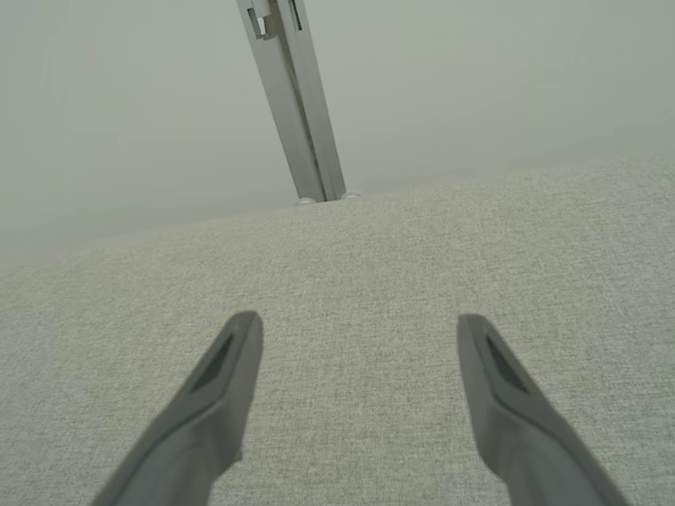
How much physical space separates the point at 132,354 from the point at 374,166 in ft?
1.622

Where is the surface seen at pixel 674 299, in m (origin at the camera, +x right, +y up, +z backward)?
(0.168, -0.023, -0.242)

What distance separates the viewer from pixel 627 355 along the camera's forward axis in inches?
8.63

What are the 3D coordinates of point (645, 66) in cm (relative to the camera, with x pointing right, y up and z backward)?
(37.7, 22.8, -60.9)

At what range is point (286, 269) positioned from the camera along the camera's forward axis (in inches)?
13.42

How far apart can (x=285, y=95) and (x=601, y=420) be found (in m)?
0.587

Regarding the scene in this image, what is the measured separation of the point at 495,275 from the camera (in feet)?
0.938

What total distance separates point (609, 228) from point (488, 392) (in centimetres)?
26.8

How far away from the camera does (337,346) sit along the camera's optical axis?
26.2 centimetres

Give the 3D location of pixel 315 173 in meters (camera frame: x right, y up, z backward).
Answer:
(-0.032, 0.116, -0.736)

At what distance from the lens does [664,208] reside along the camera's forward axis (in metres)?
0.312

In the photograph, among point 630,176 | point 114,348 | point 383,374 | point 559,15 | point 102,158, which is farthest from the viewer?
point 102,158

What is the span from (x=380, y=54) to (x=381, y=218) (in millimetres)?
338

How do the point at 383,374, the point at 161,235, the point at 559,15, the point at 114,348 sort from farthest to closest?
the point at 559,15 → the point at 161,235 → the point at 114,348 → the point at 383,374

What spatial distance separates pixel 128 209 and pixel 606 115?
703 mm

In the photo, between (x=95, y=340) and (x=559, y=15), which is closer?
(x=95, y=340)

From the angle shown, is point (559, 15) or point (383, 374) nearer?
point (383, 374)

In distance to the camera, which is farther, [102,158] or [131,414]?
[102,158]

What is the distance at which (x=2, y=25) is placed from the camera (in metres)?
0.658

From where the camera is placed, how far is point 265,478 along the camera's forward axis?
0.675 feet

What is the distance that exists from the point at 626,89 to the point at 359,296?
1.747 ft

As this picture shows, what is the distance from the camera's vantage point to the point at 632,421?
0.193 meters

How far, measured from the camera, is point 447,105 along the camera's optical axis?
2.172ft
